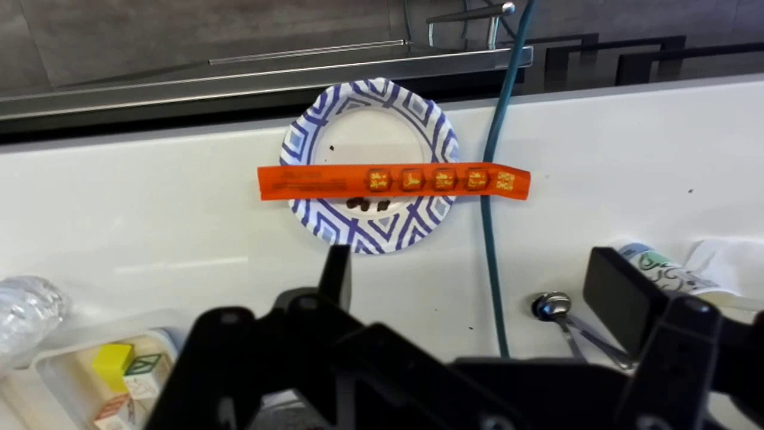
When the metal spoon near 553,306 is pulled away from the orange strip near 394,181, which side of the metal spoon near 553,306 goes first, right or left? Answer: right
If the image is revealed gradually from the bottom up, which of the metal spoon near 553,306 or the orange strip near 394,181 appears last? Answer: the orange strip
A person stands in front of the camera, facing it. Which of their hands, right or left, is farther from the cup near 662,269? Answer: right
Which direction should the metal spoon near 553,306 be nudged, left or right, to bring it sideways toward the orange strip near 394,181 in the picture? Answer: left
